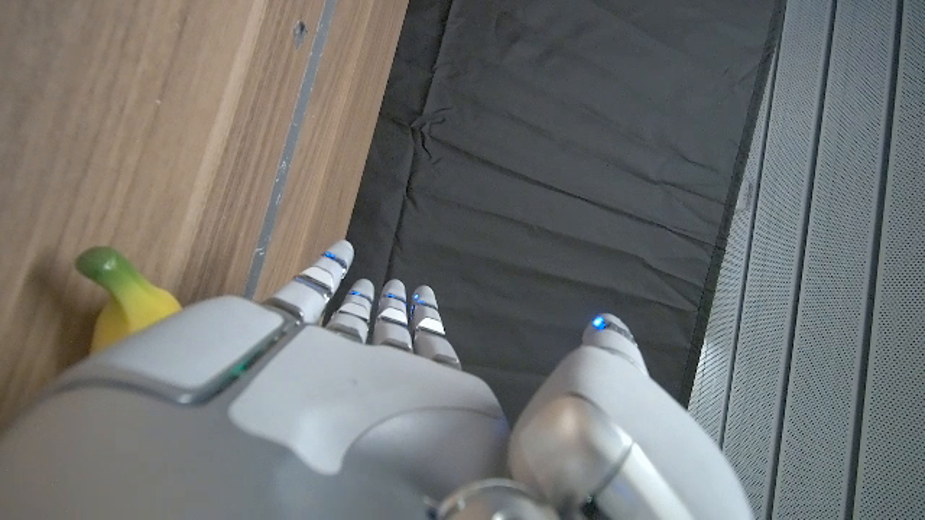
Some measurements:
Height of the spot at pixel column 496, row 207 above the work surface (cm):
25
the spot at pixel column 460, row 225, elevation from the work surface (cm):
18
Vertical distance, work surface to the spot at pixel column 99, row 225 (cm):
0
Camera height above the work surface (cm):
11
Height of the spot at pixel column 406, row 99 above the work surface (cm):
2
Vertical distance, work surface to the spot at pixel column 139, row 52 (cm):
0
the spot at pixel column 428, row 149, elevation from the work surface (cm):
9
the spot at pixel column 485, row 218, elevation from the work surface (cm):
23
